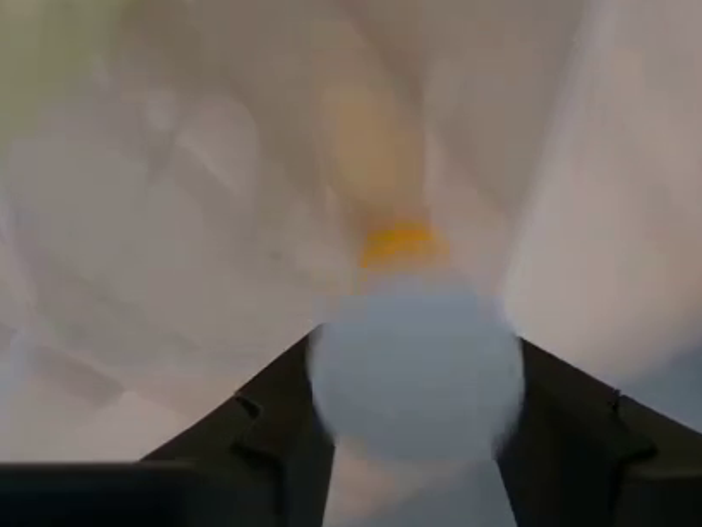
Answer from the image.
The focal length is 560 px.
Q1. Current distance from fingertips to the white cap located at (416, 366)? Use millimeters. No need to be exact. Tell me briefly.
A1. I'd put it at 37 millimetres.

